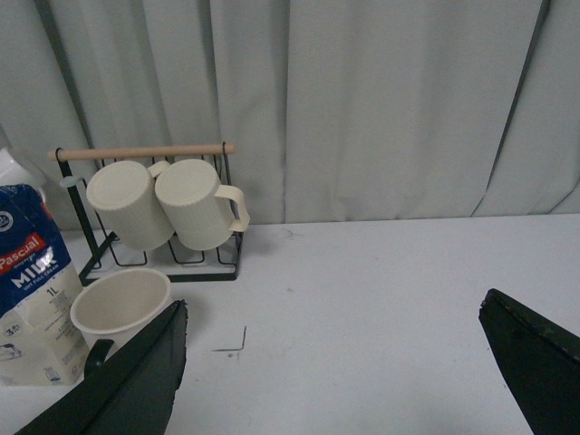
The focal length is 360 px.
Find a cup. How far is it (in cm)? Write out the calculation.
Location: (121, 189)
Endpoints: (106, 166), (162, 243)
Size in pixels = sqrt((162 - 106)**2 + (243 - 166)**2) = 95 px
Real size ~ 11.6 cm
Depth = focal length * real size / size in pixels = 360 * 11.6 / 95 = 44.0 cm
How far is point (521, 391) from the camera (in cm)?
8.5
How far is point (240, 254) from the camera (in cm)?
55.2
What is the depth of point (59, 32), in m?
0.461
